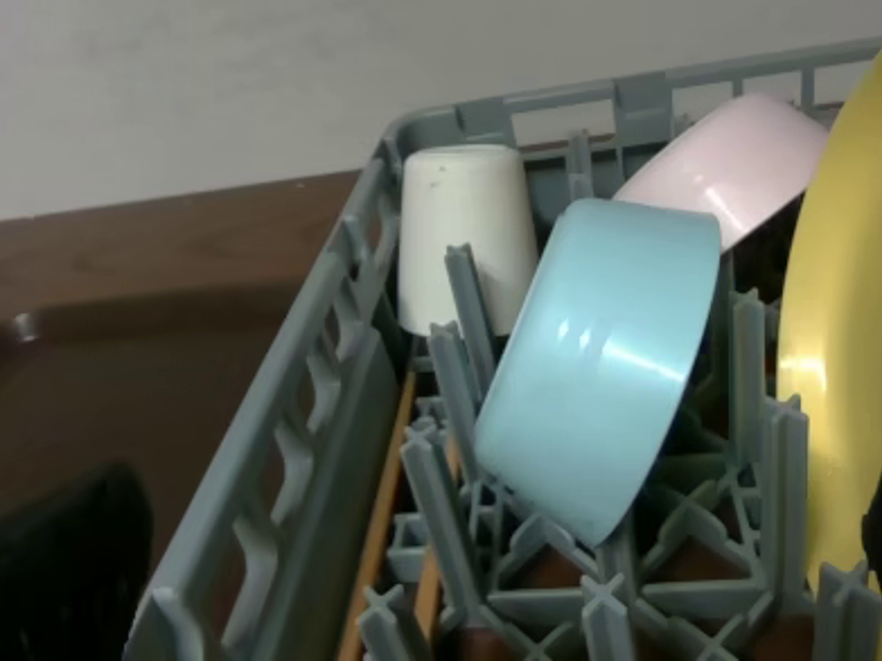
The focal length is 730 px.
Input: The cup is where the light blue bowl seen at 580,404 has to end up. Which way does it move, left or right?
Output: right
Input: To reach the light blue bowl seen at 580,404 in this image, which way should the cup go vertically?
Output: down
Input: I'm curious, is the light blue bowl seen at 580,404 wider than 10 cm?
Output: no
